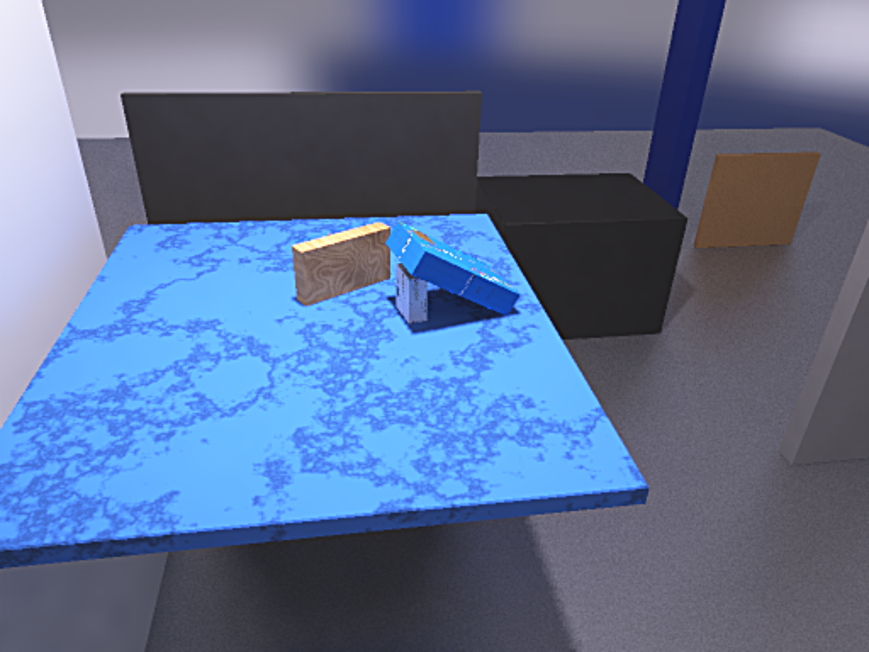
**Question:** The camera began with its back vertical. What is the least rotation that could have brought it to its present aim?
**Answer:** 31°

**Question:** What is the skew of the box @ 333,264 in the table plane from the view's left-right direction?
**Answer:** 39°

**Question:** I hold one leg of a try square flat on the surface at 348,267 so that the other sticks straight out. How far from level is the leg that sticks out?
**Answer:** 0°

